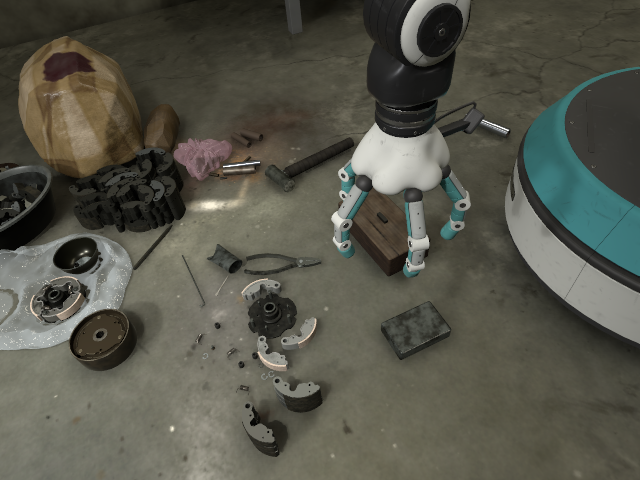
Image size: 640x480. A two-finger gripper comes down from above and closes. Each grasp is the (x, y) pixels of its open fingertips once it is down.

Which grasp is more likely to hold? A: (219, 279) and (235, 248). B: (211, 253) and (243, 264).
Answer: A

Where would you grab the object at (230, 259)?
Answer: [[212, 268], [232, 251]]

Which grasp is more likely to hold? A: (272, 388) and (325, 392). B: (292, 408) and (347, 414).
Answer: A

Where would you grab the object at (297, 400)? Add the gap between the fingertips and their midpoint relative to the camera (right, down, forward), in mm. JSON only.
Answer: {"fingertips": [[290, 418], [302, 378]], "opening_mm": 68, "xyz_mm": [-39, 262, 735]}

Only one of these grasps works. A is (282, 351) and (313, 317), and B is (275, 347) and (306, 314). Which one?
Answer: A

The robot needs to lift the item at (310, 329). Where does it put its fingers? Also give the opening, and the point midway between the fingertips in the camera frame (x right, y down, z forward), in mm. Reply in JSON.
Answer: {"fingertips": [[295, 330], [311, 347]], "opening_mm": 48, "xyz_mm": [-32, 186, 835]}

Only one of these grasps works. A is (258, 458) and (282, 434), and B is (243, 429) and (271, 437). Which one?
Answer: A

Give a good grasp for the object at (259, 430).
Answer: [[244, 443], [269, 423]]

